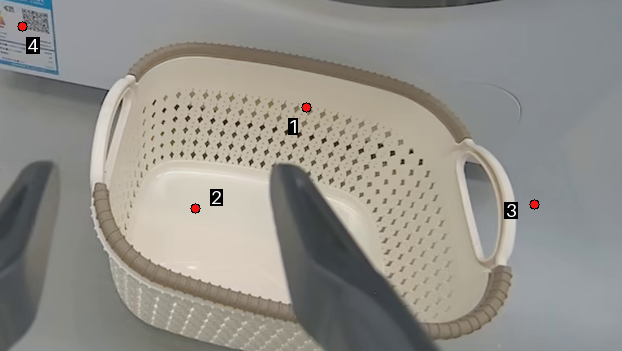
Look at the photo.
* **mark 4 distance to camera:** 413 millimeters
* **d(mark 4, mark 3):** 533 millimeters
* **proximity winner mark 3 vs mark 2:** mark 2
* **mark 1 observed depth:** 454 millimeters
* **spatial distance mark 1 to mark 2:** 133 millimeters
